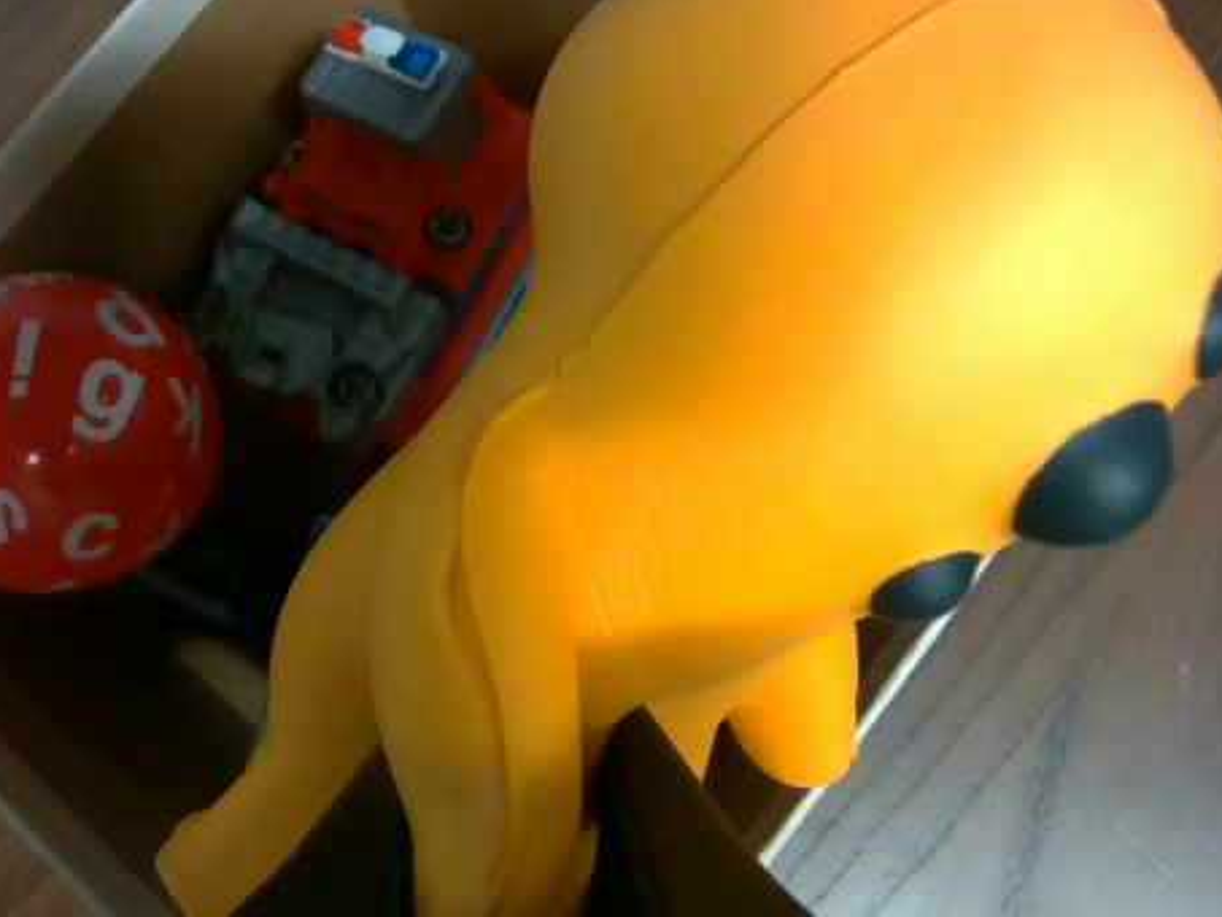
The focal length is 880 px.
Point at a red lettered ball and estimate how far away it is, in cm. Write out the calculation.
Location: (47, 443)
Edge pixels: (43, 276), (43, 592)
Span in the image = 592 - 276 = 316 px
Real span ≈ 6.0 cm
Depth = focal length · real span / span in the image = 880 · 6.0 / 316 = 16.7 cm
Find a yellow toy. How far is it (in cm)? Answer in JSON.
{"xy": [867, 333], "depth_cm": 7.6}
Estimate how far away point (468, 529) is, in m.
0.076
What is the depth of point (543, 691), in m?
0.072
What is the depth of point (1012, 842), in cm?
21.7
